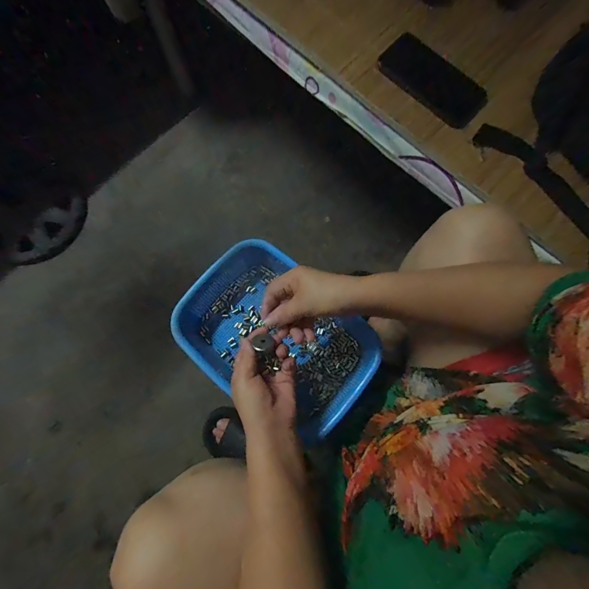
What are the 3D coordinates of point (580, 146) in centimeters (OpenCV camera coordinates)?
(45.5, -23.6, 49.4)

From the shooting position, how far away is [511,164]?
1.484 ft

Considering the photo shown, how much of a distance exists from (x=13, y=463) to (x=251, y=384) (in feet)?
2.90

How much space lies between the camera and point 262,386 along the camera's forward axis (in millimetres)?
360

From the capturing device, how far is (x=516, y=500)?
0.21 meters

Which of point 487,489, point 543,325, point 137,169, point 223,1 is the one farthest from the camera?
point 137,169

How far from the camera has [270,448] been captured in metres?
0.34

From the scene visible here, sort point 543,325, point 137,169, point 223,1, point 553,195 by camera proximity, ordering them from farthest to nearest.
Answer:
point 137,169, point 223,1, point 553,195, point 543,325

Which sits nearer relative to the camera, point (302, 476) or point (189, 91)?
point (302, 476)

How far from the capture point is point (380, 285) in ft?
1.17

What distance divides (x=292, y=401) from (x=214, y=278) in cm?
26.6

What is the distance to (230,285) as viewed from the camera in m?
0.54

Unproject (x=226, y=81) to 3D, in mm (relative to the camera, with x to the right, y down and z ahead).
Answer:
(-183, -575, 835)

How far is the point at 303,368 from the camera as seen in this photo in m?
0.51

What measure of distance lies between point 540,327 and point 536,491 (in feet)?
0.54

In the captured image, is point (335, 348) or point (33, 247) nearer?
point (335, 348)

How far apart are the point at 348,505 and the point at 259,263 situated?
0.38 m

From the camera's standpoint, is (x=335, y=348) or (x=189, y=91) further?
(x=189, y=91)

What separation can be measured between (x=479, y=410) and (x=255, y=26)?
67.6 cm

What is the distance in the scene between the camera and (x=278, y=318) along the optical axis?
378mm

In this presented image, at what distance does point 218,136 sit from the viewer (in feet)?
2.99

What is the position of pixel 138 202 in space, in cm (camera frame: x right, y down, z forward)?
(-45.6, -26.9, 90.7)

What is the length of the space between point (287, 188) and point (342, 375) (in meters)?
0.60
